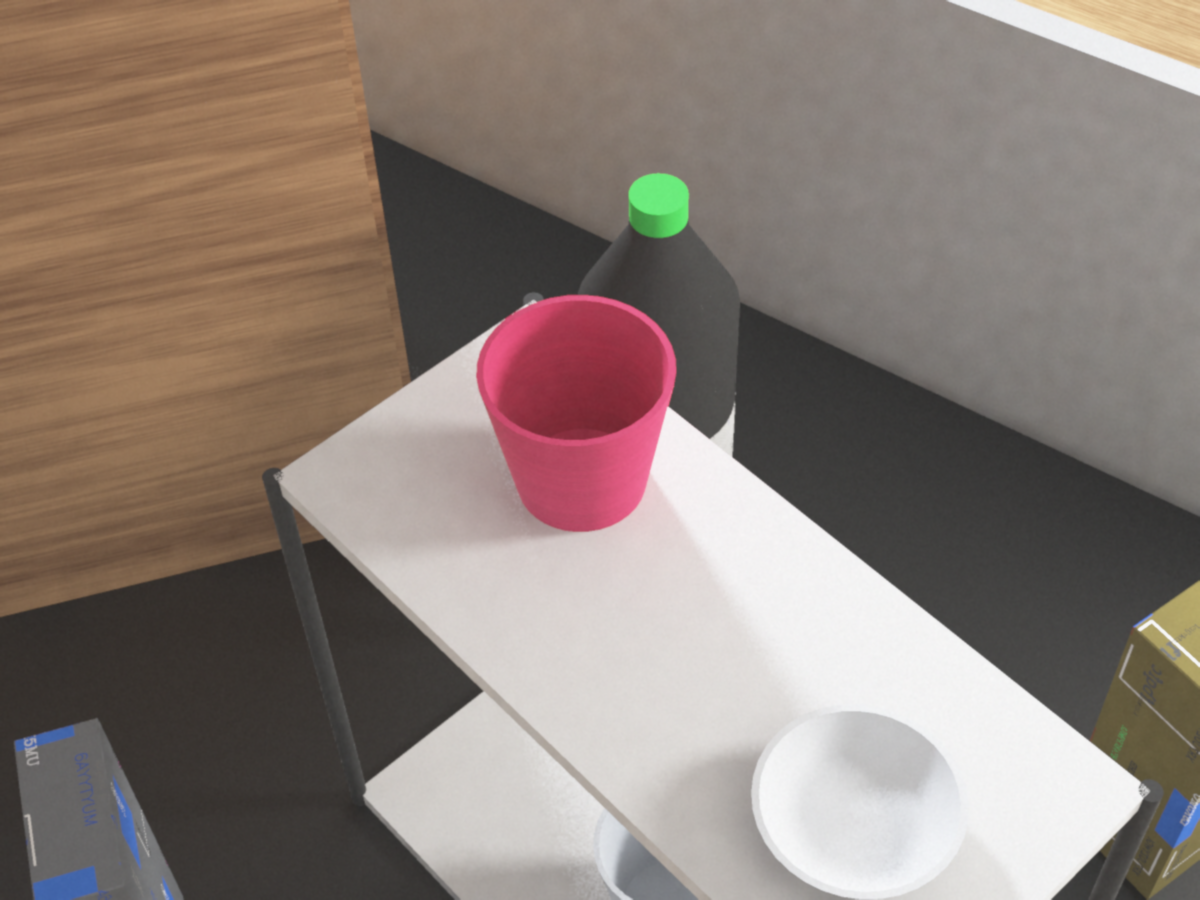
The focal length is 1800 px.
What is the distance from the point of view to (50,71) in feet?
2.752

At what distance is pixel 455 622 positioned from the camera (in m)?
0.755

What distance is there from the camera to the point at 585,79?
1231mm

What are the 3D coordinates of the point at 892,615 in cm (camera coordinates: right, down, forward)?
(12.2, 6.9, 75.2)

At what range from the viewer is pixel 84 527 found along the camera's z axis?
1090 mm

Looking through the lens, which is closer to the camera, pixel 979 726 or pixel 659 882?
pixel 979 726

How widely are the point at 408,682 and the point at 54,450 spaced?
0.250 meters

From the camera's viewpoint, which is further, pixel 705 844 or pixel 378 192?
pixel 378 192

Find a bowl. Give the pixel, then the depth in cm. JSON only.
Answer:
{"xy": [860, 801], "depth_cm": 69.5}

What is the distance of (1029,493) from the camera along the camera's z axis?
46.16 inches

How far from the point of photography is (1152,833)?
3.136 ft

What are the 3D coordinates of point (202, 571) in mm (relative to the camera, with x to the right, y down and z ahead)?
(-254, 78, 1149)

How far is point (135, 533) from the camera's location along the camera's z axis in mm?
1107

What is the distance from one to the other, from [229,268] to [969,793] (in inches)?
19.28

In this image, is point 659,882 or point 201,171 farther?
point 659,882

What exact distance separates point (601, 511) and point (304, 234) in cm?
28.6

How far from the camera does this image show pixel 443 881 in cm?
100.2

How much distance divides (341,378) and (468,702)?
20.9 centimetres
